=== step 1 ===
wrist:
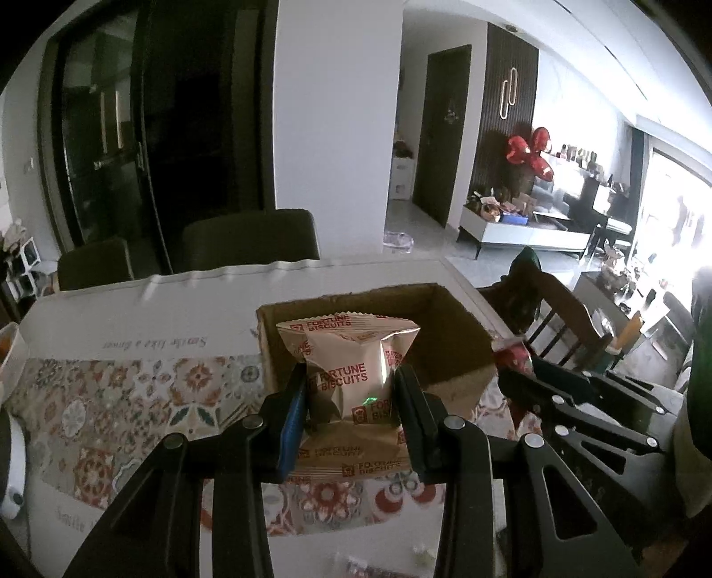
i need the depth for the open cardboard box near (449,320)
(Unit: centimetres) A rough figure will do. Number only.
33
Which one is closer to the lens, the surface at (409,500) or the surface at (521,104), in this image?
surface at (409,500)
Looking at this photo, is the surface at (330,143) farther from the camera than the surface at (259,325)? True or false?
true
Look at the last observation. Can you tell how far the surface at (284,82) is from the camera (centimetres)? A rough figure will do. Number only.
90
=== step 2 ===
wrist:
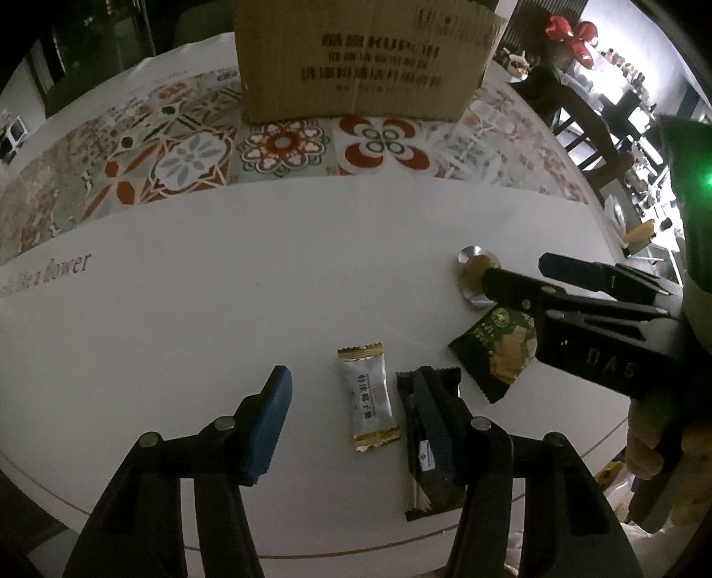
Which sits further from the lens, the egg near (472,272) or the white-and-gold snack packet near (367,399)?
egg
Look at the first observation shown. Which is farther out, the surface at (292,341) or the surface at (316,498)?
surface at (316,498)
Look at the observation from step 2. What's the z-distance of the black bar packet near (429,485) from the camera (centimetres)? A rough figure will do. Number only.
12
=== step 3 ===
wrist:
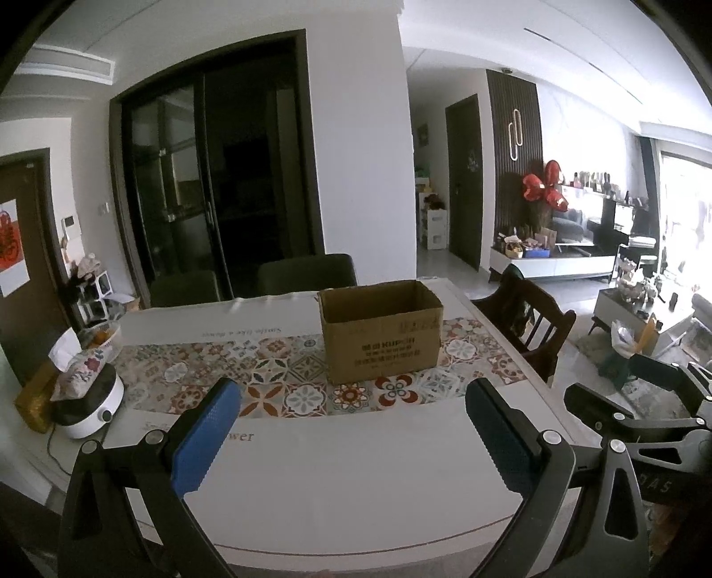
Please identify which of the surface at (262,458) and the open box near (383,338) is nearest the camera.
surface at (262,458)
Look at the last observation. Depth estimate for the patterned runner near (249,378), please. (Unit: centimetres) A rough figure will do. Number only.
57
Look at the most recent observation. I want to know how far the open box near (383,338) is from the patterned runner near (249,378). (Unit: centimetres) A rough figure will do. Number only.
31
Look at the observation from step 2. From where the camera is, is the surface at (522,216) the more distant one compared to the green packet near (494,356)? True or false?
true
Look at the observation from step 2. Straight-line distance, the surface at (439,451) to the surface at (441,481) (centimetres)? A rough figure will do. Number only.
7
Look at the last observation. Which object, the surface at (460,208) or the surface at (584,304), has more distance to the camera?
surface at (460,208)
